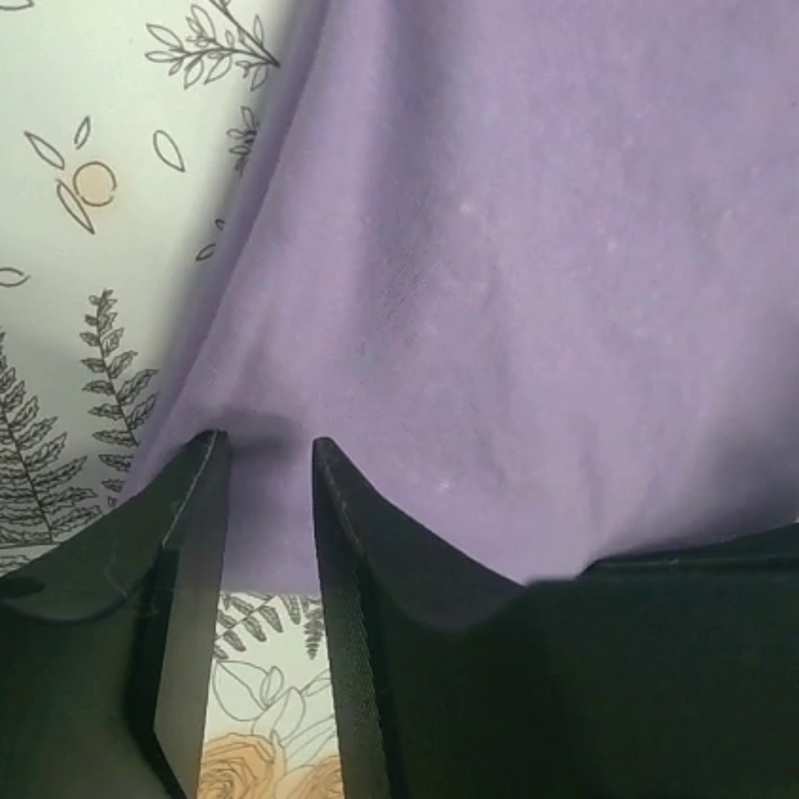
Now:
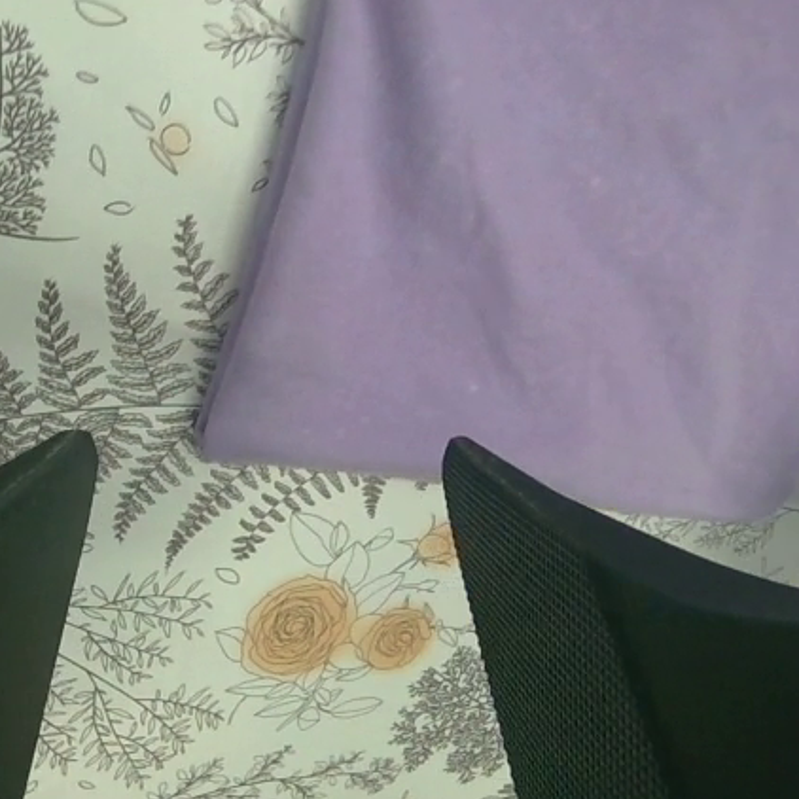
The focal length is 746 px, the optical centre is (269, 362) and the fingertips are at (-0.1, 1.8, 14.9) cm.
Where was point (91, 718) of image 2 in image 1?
out of view
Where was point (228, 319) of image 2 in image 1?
[150, 426]
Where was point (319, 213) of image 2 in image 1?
[295, 267]
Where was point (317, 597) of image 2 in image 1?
[239, 756]
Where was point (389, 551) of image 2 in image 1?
[327, 694]
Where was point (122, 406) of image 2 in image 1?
out of view
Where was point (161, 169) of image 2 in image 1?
[72, 225]
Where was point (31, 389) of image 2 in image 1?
out of view
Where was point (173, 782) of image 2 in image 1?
out of view
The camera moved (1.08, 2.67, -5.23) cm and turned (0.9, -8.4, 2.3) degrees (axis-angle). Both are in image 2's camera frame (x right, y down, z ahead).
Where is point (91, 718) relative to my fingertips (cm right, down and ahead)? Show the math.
Same point in image 1: out of view, so can't triangulate
Estimated depth ≈ 22.9 cm
Right of the camera = (x − centre x) × depth / focal length = (91 − 269) × 22.9 / 746 = -5.5 cm
Down from the camera = (y − centre y) × depth / focal length = (718 − 362) × 22.9 / 746 = 10.9 cm
Offset = (right, down, depth) − fingertips = (-5.5, 10.9, 22.9) − (-0.1, 1.8, 14.9) = (-5.4, 9.1, 8.0) cm
Would the fingertips close on that exact spot? no
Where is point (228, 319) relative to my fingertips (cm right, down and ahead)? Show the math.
Same point in image 1: (150, 426)
Lens distortion: small
Without the rotation = (150, 426) rotated by (-0.9, 8.4, -2.3) degrees = (263, 439)
Disparity in y = 439 − 319 = 120 px
Pixels from centre = 439 − 362 = 77 px
Depth = (focal length × move down − pixels from centre × move ahead) / disparity = (746 × 2.67 − 77 × (-5.23)) / 120 = (1991.82 − (-402.71)) / 120 = 2394.53 / 120 = 20.0 cm
Right of the camera = (x − centre x) × depth / focal length = (228 − 269) × 20.0 / 746 = -1.1 cm
Down from the camera = (y − centre y) × depth / focal length = (319 − 362) × 20.0 / 746 = -1.2 cm
Offset = (right, down, depth) − fingertips = (-1.1, -1.2, 20.0) − (-0.1, 1.8, 14.9) = (-1.0, -3.0, 5.1) cm
Would the fingertips close on that exact spot? no
